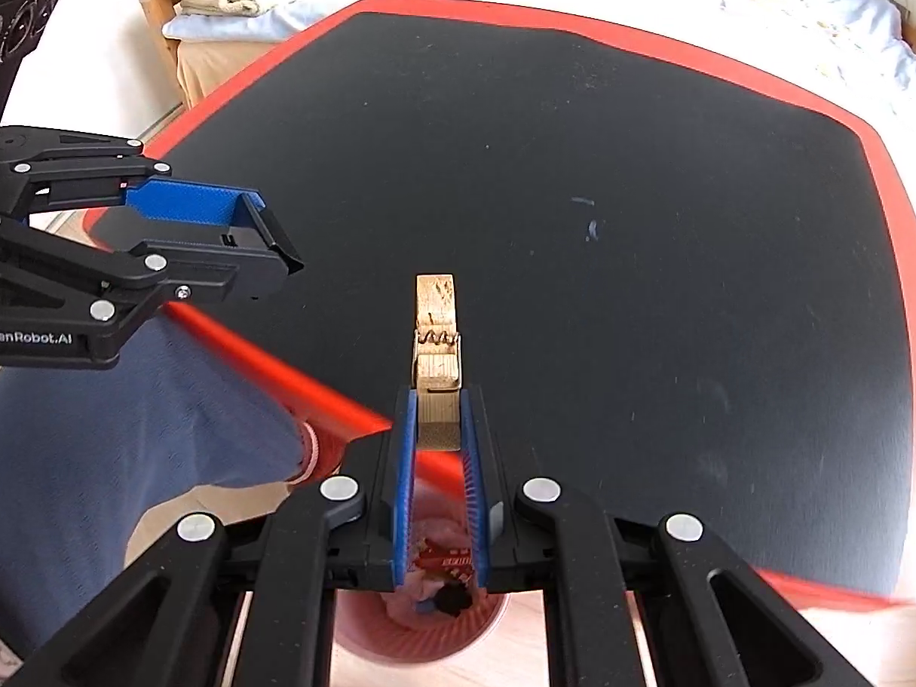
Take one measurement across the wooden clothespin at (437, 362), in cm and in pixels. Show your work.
True size ~ 1.3 cm
Opposite edges: (413, 362), (461, 362)
Size in pixels = 461 - 413 = 48 px
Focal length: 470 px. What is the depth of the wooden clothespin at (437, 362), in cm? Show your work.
Depth = focal length * true size / size in pixels = 470 * 1.3 / 48 = 12.7 cm
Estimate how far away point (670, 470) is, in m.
0.182
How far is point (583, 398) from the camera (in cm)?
21.0
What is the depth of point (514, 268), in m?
0.262
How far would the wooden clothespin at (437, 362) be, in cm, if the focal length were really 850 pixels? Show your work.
Depth = focal length * true size / size in pixels = 850 * 1.3 / 48 = 23.0 cm
